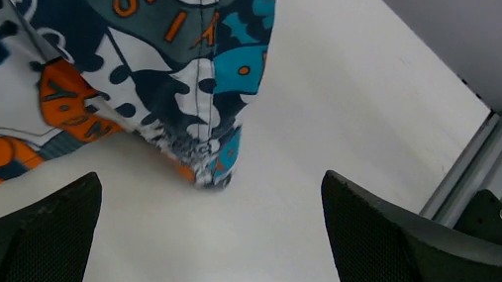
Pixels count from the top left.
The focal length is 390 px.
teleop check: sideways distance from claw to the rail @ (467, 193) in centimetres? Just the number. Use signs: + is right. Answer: +30.0
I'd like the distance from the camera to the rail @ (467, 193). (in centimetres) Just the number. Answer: 44.7
